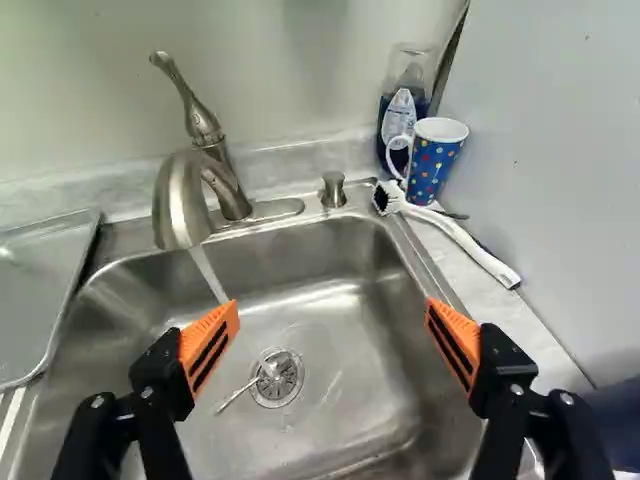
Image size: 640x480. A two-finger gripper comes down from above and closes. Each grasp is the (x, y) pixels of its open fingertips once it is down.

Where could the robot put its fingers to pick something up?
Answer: [[316, 190], [351, 189]]

